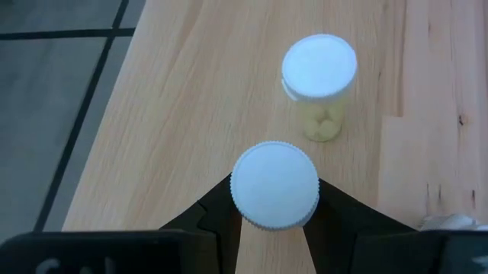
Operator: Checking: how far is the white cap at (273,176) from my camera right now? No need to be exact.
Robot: 3 inches
